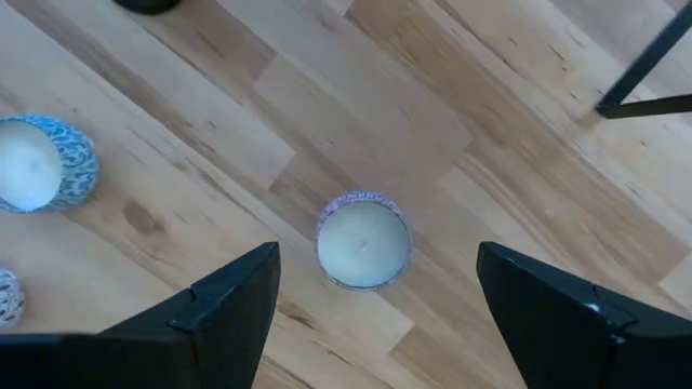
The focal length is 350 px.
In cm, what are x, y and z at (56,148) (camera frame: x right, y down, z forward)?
(-18.3, -2.8, 21.4)

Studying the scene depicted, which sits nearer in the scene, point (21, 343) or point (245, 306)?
point (21, 343)

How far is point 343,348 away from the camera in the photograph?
262 millimetres

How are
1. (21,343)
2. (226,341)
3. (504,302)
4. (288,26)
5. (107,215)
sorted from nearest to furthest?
(21,343) → (226,341) → (504,302) → (288,26) → (107,215)

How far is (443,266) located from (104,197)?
0.250 meters

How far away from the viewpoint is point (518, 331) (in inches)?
3.38

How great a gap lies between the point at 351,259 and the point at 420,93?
4.66 inches

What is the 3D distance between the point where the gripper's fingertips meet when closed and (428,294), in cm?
16.1

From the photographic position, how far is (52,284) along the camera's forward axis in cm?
26.2

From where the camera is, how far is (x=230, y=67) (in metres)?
0.235

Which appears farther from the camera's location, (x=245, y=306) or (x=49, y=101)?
(x=49, y=101)

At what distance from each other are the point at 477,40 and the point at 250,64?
151mm

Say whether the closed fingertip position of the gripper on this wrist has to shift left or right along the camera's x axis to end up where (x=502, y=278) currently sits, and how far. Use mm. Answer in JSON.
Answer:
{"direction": "right", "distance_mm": 29}

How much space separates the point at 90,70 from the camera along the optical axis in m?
0.238

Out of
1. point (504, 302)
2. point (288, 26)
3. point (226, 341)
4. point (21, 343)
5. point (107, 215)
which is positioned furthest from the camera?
point (107, 215)

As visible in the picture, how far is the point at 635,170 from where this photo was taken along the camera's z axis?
0.236 metres

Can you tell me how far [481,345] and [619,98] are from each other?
0.195 meters

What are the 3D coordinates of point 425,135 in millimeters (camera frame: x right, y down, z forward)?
(49, -40, 237)

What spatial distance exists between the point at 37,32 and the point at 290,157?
191mm

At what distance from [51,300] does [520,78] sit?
1.236 feet

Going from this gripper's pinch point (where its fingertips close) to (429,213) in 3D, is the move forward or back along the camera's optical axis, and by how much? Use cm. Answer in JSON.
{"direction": "forward", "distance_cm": 13.6}

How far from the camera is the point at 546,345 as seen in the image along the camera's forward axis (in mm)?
76

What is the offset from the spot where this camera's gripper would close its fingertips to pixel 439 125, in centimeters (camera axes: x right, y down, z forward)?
(4.8, -6.5, 12.7)

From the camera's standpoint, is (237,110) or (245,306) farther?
(237,110)

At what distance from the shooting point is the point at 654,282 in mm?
248

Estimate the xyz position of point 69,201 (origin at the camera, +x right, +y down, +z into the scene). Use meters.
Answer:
(-0.184, 0.005, 0.225)

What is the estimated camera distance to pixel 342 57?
23.2 centimetres
